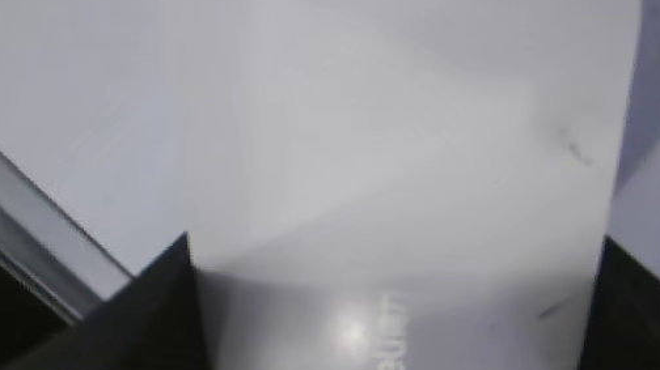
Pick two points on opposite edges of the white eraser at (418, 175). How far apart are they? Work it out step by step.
Actual size: about 6.0 cm
Opposite edges: (183, 175), (614, 175)
Size in the image = 614 - 183 = 431 px
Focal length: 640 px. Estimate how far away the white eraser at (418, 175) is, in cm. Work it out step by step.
Depth = focal length * actual size / size in the image = 640 * 6.0 / 431 = 8.9 cm
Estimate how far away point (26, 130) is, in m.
0.144
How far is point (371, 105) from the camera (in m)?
0.086
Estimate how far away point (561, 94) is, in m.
0.086
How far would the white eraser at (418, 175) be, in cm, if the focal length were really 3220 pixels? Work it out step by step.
Depth = focal length * actual size / size in the image = 3220 * 6.0 / 431 = 44.8 cm
